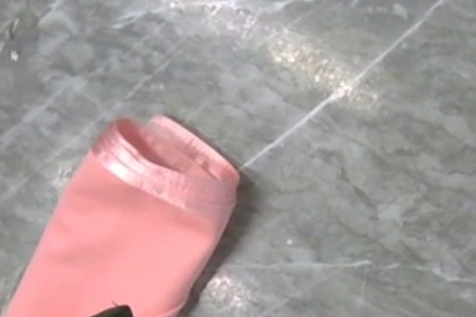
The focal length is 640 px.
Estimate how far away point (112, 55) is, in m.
0.366
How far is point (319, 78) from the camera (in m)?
0.345
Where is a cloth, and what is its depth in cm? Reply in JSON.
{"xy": [136, 225], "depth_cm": 34.1}
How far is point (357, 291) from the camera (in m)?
0.348
